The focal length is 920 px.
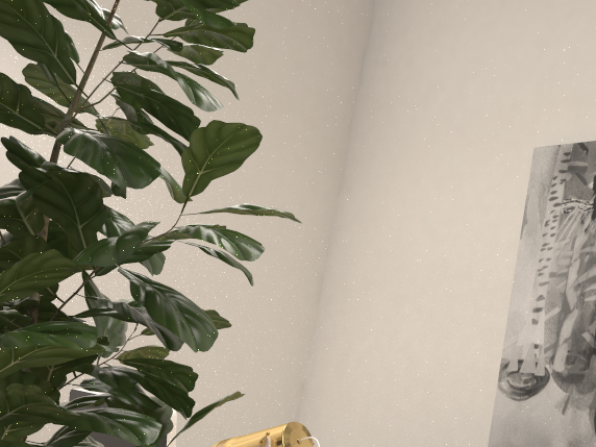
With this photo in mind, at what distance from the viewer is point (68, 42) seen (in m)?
0.96

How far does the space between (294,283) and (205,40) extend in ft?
9.93

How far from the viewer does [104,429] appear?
80 centimetres

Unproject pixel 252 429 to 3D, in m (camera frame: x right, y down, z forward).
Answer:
(-0.19, 0.85, 3.77)

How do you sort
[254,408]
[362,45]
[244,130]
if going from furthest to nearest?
[362,45]
[254,408]
[244,130]

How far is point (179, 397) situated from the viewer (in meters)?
0.96

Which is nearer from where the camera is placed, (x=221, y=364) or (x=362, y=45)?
(x=221, y=364)

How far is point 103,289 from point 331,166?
1.21 m

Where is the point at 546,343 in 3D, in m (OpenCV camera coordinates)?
(0.82, 0.39, 2.99)

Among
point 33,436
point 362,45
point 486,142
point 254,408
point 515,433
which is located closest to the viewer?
point 515,433

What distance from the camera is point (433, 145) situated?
3732 mm

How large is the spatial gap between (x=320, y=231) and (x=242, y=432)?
0.93 meters

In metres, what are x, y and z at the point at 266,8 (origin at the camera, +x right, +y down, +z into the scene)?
(-0.13, -0.88, 3.90)

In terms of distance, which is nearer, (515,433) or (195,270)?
(515,433)

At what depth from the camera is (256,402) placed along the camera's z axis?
3.79 meters

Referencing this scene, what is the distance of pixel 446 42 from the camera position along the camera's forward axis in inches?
151

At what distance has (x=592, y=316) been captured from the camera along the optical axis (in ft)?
9.46

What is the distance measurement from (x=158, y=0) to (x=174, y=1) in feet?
0.05

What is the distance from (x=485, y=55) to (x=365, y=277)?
101cm

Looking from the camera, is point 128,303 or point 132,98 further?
point 132,98

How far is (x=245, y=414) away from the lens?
3754 mm

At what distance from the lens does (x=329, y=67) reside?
13.5 feet

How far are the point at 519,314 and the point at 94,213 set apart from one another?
247 centimetres
